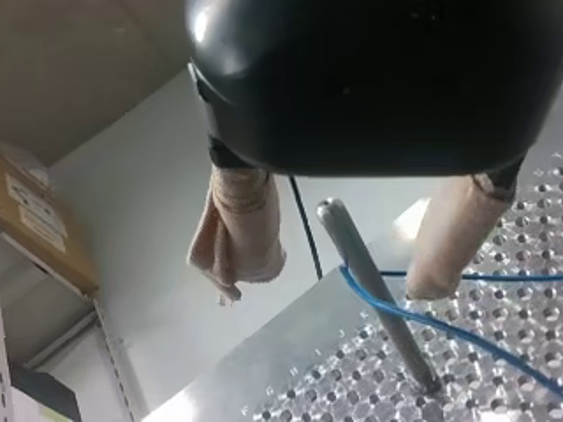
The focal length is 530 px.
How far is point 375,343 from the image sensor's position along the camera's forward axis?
1.111ft

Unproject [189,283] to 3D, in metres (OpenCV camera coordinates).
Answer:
(-0.255, 0.203, 1.499)

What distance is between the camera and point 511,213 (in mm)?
358

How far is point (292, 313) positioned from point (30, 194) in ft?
4.85

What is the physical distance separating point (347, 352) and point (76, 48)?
83.20 inches

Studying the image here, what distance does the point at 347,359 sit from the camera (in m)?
0.34

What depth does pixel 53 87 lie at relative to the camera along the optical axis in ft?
7.12

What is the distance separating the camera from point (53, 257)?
4.804ft

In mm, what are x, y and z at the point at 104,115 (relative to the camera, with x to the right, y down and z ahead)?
(-737, -401, 2324)

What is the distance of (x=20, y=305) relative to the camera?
1.45m

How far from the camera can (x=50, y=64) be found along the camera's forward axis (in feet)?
6.99

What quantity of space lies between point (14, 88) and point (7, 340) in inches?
41.27

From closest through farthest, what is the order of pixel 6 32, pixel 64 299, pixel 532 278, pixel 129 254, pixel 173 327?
1. pixel 532 278
2. pixel 173 327
3. pixel 64 299
4. pixel 129 254
5. pixel 6 32

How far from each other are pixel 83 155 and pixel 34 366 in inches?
39.65

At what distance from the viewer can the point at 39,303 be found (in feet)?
4.85

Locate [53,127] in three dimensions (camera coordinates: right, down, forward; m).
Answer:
(-0.910, -0.334, 2.240)

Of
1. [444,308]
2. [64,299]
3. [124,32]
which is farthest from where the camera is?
[124,32]

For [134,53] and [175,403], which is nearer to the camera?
[175,403]

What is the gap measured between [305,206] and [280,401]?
1174 mm

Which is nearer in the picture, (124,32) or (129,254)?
(129,254)

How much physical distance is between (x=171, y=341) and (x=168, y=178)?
0.68m

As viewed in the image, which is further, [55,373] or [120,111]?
[120,111]

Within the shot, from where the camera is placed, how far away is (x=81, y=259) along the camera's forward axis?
5.350 feet
